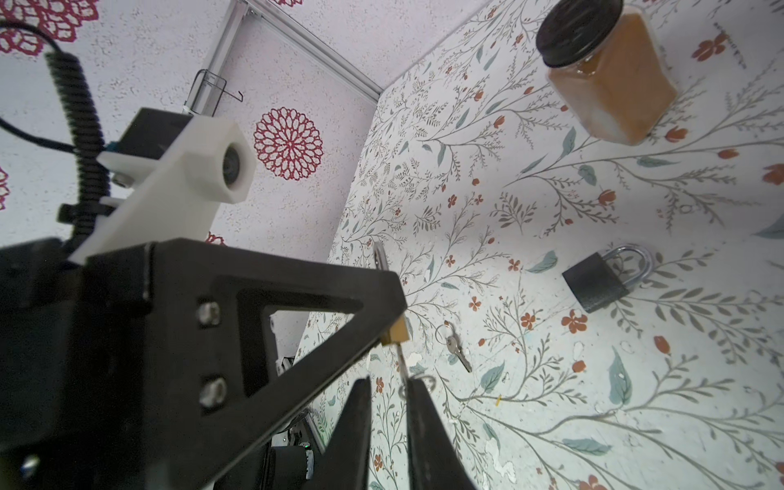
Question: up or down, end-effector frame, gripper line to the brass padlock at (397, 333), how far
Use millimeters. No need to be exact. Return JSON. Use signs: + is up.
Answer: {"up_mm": 11}

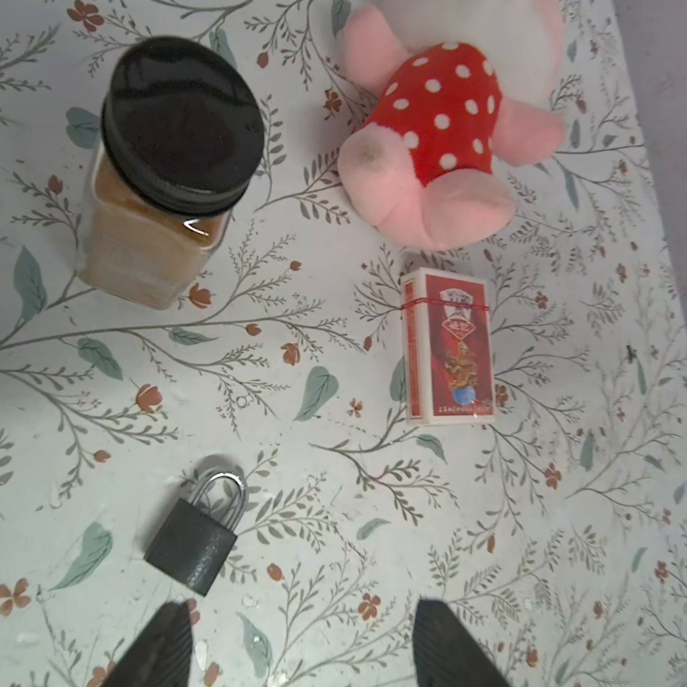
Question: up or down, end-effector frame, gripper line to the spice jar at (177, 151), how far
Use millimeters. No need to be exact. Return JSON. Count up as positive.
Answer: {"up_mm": 82}

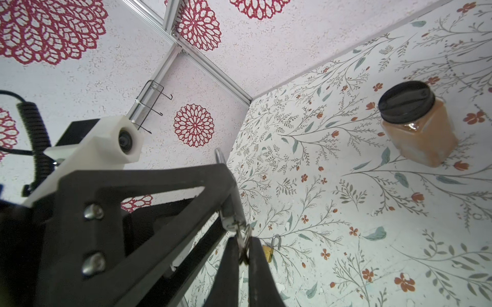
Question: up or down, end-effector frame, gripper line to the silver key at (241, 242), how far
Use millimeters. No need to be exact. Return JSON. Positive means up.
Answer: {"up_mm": 7}

